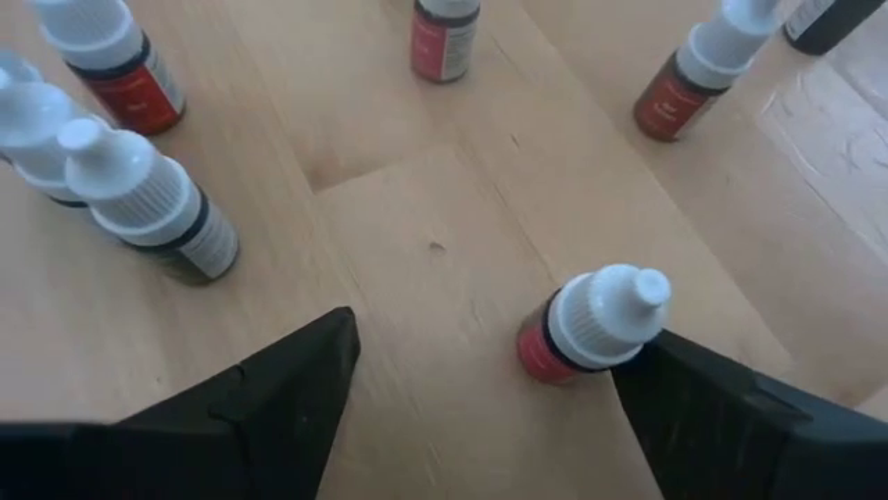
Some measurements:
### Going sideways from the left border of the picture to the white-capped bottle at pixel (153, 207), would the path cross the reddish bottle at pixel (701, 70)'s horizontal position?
no

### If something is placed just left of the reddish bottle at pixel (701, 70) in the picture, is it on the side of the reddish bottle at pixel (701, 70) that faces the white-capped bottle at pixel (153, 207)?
yes

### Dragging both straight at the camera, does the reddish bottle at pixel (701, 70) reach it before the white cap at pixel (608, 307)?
no

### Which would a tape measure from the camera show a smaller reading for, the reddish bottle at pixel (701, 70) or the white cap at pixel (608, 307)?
the white cap

